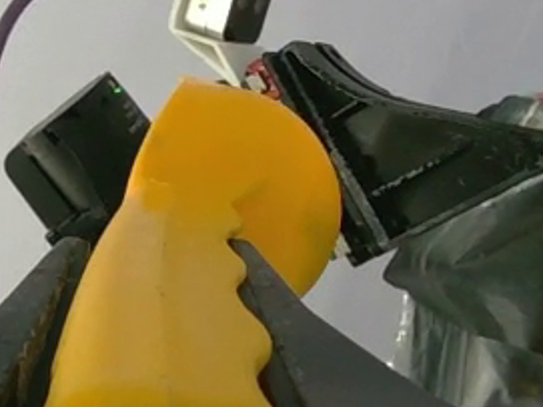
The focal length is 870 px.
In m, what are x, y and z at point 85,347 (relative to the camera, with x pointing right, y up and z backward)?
(-0.020, -0.015, -0.090)

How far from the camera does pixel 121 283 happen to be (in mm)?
110

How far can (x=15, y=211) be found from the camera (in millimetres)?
816

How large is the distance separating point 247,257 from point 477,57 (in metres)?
0.680

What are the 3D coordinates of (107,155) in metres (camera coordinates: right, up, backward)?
(-0.079, 0.023, -0.410)

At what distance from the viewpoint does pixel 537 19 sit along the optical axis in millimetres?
765

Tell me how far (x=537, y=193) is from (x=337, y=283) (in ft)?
1.462

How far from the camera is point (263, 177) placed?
182 millimetres

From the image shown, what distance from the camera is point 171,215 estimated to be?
15.1 cm

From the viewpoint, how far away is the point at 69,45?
0.777 m

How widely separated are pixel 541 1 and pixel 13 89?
47.6cm

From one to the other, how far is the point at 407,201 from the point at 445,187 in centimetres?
1.7

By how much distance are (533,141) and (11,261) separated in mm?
591

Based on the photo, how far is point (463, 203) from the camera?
1.229ft

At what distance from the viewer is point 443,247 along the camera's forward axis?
1.307 feet

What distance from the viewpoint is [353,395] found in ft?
0.272

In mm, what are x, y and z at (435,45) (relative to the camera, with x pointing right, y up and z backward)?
(140, 139, -771)
